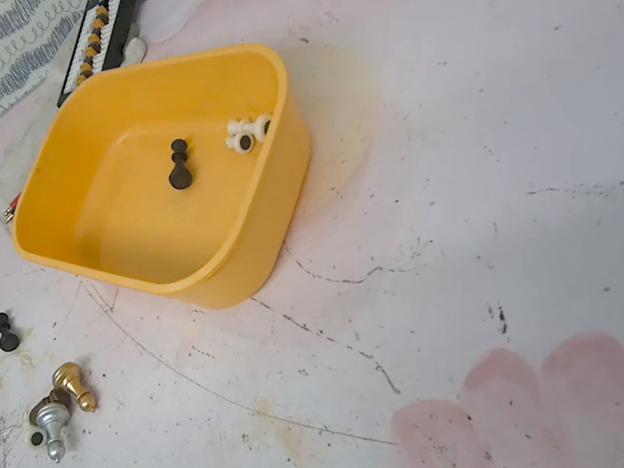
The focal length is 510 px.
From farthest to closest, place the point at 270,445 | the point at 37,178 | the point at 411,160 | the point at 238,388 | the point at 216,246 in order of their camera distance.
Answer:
the point at 37,178, the point at 216,246, the point at 411,160, the point at 238,388, the point at 270,445

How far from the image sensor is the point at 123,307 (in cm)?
38.1

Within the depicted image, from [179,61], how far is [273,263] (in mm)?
156

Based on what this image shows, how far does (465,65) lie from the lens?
0.34 meters

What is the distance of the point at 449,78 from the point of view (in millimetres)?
346

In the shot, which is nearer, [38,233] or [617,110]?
[617,110]

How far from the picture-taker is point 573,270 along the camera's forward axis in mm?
274

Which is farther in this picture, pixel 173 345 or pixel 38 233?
pixel 38 233

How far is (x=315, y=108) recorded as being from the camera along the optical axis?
0.38 metres

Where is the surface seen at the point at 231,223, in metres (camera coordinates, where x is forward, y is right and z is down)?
(0.366, -0.060, -0.007)

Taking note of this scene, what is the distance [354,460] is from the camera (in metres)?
0.27

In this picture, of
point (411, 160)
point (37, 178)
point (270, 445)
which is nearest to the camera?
point (270, 445)

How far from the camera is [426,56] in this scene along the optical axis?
36.0 centimetres

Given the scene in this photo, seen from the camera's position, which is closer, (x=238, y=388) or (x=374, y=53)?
(x=238, y=388)

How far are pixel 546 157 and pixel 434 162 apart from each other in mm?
52

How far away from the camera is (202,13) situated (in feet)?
1.62

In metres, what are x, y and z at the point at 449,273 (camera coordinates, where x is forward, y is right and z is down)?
(0.295, 0.066, 0.021)

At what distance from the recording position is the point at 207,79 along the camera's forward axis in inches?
14.64

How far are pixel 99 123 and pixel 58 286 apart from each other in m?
0.15

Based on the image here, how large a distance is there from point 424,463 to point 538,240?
11.4 centimetres

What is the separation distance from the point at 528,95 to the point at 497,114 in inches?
0.63

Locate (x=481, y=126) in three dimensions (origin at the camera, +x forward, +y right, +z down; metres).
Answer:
(0.324, 0.086, -0.053)

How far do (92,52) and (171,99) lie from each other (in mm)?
172
